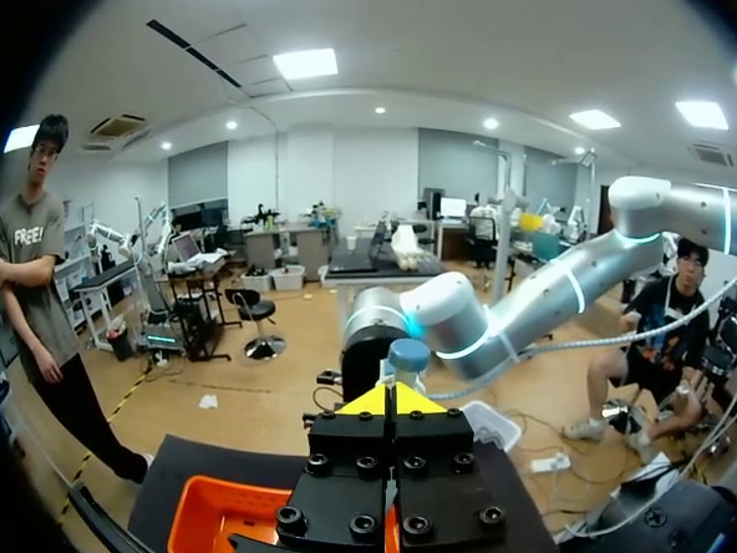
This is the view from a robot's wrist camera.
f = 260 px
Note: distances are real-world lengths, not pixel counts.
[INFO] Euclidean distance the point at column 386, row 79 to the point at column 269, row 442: 11.7 feet
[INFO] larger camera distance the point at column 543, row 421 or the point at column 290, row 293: the point at column 290, row 293
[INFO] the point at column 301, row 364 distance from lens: 6.1 feet
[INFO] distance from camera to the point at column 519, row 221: 14.2 feet
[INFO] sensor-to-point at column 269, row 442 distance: 3.8 feet
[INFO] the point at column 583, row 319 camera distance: 7.6 feet
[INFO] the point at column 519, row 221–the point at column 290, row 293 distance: 13.7 feet
